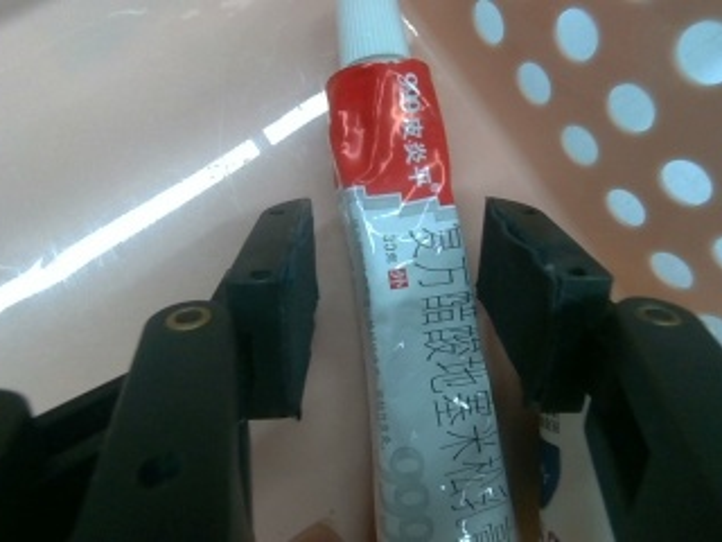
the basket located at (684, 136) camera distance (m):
0.07
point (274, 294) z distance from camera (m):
0.07
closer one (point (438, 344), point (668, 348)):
point (668, 348)
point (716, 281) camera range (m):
0.09
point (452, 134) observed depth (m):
0.11
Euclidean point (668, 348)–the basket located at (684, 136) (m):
0.04
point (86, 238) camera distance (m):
0.11
